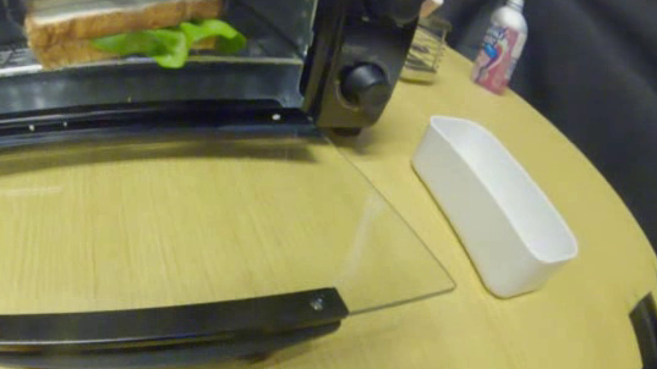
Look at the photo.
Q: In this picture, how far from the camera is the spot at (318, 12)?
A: The depth is 21.5 centimeters.
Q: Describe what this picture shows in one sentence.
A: A toaster oven with its glass door open and a sandwich with lettuce inside stands on a light wooden table, with a white container beside it and a pink and white bottle in the background.
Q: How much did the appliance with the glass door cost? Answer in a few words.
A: Can't tell from the photo.
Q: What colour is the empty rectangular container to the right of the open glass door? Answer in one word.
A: White
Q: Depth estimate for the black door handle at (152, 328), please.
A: The camera is 10.1 centimeters from the black door handle at (152, 328).
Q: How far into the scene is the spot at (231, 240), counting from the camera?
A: It's 18.7 centimeters away.
